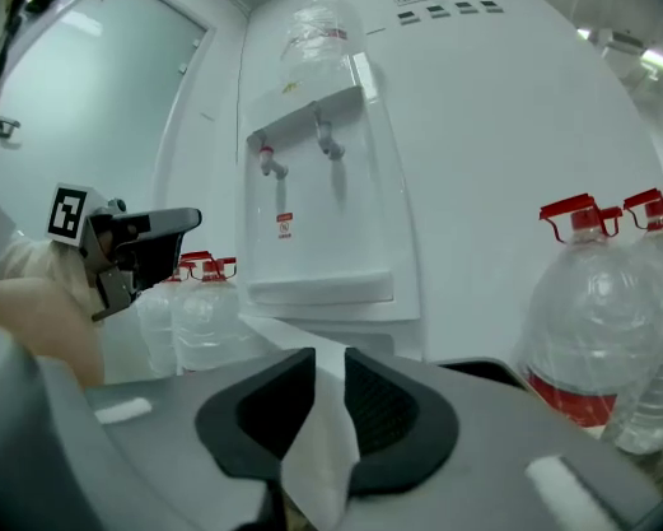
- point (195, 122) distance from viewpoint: 78.5 centimeters
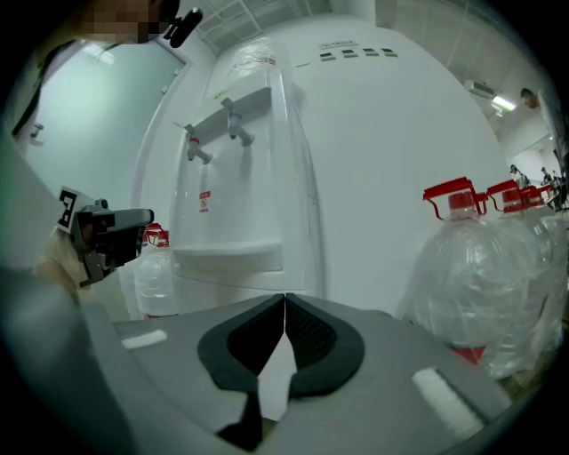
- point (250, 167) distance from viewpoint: 22.1 centimeters
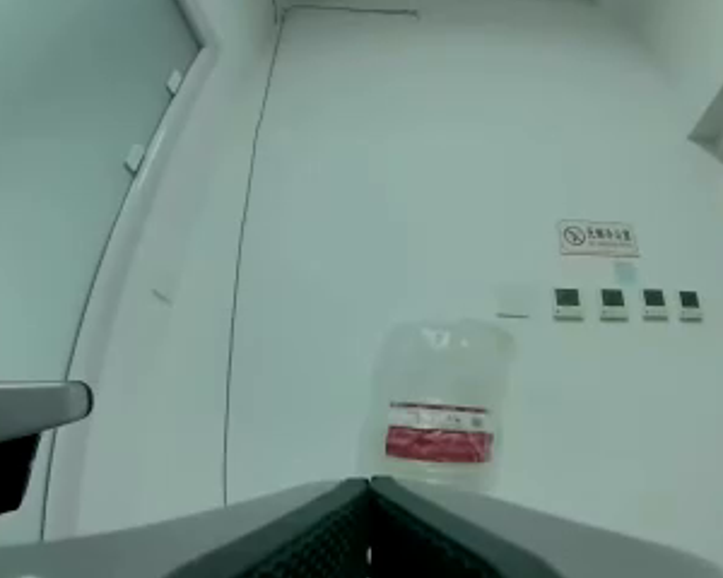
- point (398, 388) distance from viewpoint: 67.6 centimeters
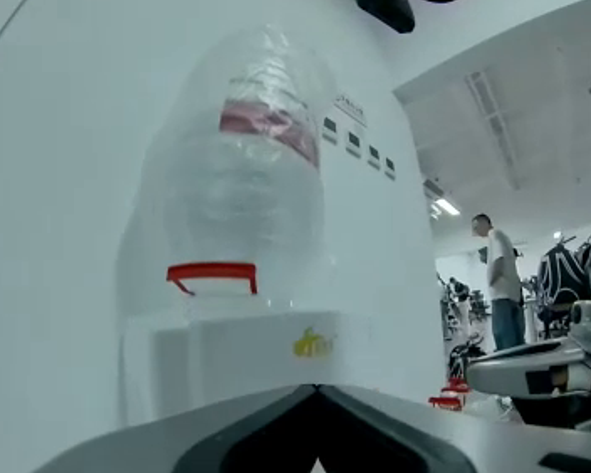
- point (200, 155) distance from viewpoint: 30.6 centimeters
